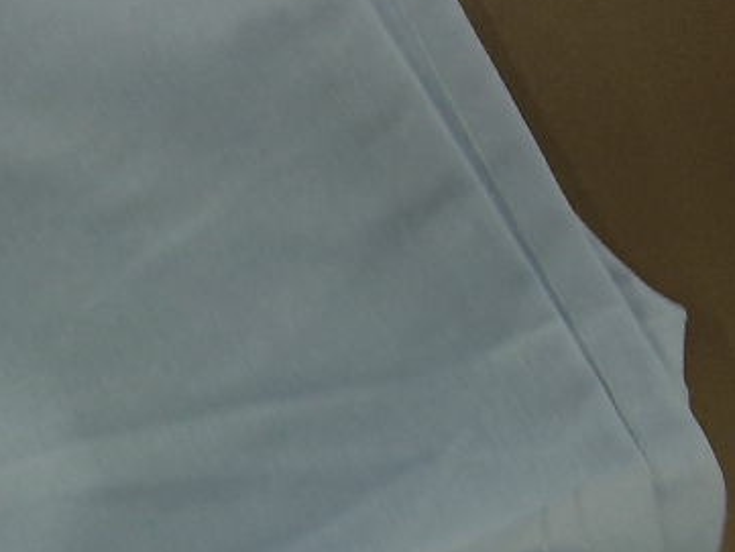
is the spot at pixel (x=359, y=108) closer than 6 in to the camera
No.
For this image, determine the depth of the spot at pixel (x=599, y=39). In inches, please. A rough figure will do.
Looks like 9 in.
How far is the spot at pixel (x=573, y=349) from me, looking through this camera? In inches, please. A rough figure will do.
9 in.
